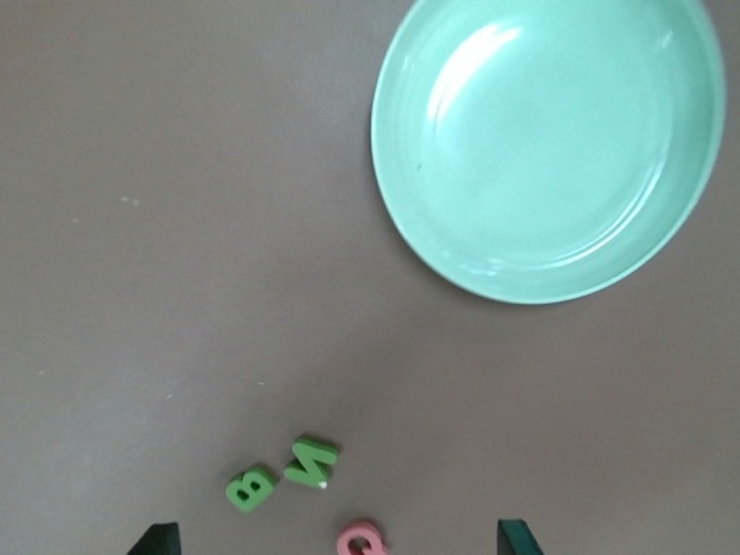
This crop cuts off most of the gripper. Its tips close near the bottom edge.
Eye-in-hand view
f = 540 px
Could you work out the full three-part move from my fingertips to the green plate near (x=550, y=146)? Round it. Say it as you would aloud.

right twelve centimetres, then up fifteen centimetres, then forward eighteen centimetres

